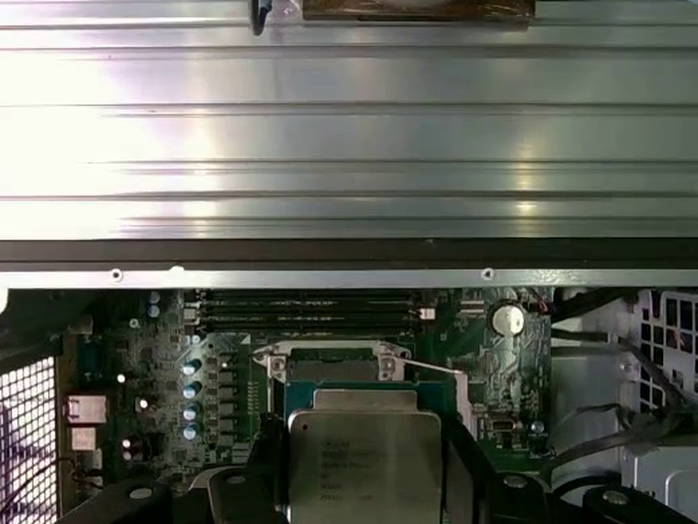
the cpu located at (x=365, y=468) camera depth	6 in
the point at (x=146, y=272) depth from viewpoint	8 in
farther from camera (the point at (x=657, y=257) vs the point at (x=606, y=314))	the point at (x=606, y=314)
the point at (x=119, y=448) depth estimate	13 in
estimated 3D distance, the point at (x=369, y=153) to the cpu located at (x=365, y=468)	10 in
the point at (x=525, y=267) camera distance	8 in
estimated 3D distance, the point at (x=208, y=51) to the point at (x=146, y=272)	9 in
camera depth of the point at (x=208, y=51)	14 in
